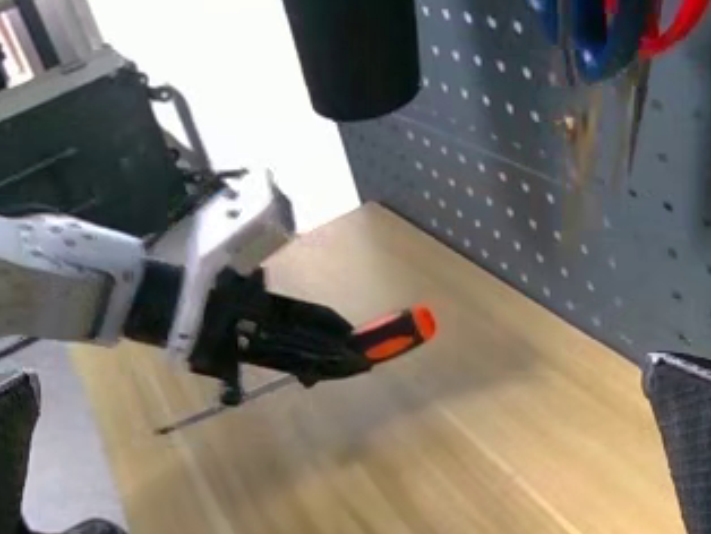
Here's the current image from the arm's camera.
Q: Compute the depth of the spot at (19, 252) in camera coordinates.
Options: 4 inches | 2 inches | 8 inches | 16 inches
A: 16 inches
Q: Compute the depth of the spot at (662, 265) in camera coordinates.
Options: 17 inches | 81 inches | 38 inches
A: 17 inches
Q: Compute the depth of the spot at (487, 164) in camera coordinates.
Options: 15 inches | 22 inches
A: 22 inches
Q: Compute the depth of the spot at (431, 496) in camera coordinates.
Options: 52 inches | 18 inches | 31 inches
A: 18 inches
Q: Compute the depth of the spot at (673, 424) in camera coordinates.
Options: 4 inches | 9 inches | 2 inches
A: 4 inches
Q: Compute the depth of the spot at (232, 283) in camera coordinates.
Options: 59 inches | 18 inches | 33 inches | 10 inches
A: 18 inches
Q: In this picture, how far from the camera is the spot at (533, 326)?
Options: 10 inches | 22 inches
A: 22 inches
